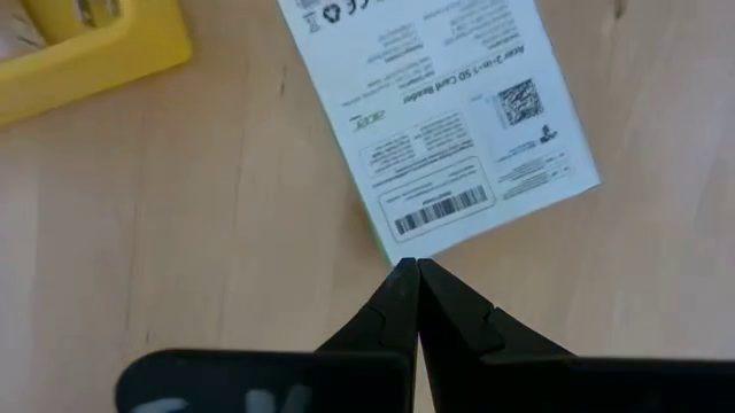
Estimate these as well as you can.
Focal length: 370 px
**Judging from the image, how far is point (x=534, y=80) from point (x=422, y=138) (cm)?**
4.6 cm

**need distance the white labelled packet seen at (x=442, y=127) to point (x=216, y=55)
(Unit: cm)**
10.1 cm

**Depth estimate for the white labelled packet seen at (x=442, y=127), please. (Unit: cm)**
14.1 cm

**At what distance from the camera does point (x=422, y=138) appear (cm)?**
14.2 cm

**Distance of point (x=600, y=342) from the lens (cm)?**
16.4 cm

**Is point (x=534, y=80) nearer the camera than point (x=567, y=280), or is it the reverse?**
point (x=534, y=80)

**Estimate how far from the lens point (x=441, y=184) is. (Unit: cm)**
14.3 cm

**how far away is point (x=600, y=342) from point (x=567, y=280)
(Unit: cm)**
3.3 cm

